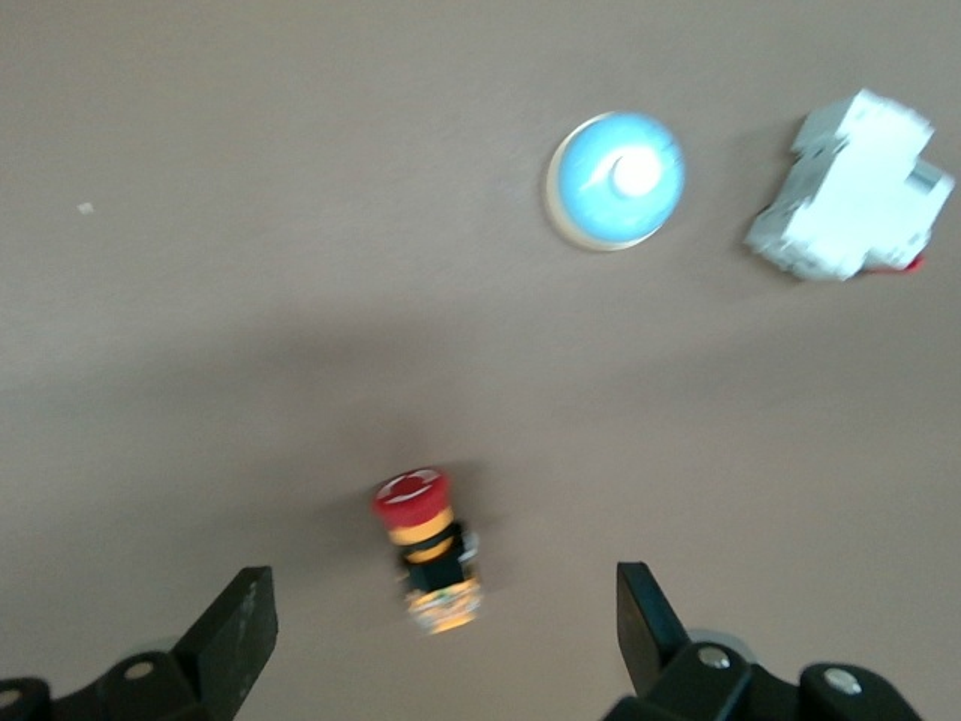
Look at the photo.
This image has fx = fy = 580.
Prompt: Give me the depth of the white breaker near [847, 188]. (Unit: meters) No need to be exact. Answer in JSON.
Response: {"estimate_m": 0.27}

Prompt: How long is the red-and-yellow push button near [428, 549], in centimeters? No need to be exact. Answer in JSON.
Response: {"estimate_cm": 8}

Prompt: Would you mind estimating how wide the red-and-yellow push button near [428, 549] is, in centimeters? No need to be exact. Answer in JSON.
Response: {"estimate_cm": 4}

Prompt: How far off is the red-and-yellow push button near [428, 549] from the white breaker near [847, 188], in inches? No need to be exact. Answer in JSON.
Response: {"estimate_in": 10}

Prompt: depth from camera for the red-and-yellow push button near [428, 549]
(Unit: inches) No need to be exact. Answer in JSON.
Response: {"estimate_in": 11}

